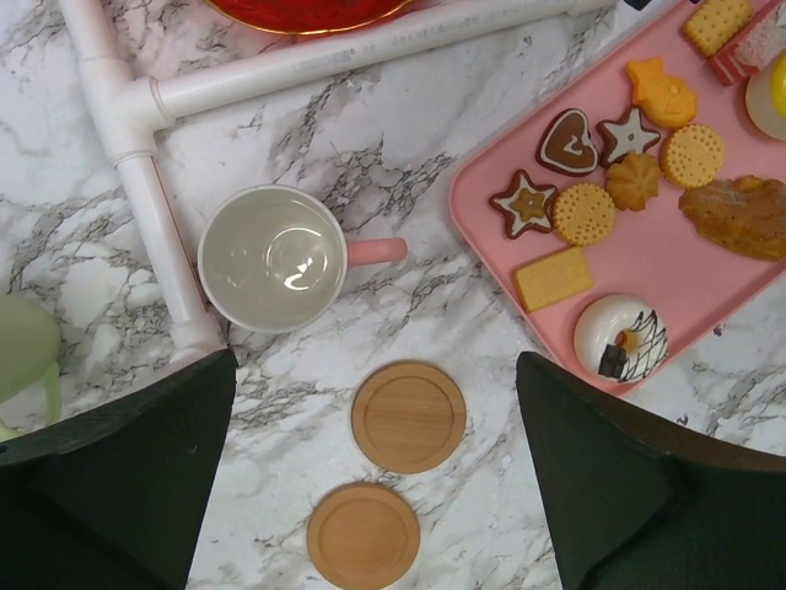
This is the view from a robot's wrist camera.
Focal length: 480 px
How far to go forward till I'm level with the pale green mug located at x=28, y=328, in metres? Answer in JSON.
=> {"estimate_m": 0.112}
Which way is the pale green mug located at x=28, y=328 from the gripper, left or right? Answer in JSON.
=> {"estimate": "left"}
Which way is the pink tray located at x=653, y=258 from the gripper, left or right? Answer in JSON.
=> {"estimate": "right"}
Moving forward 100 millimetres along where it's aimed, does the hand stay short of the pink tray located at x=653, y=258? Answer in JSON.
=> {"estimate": true}
